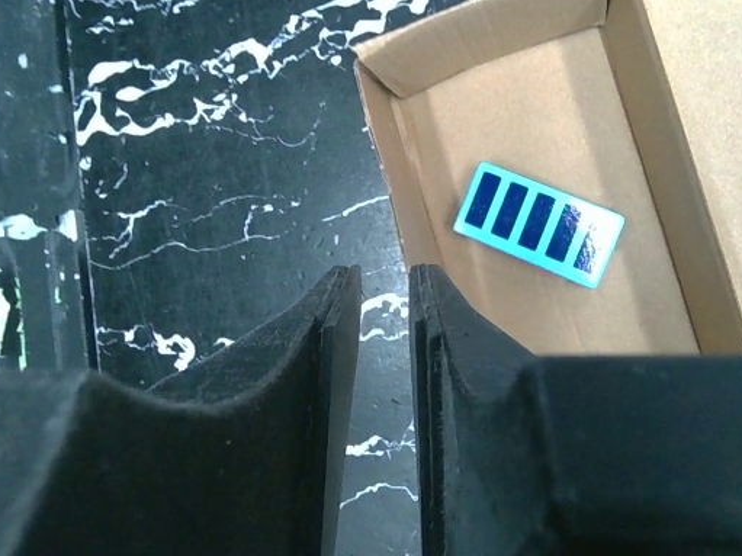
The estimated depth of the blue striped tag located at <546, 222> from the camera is 21.2 cm.
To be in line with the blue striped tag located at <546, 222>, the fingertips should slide 5.9 cm right.
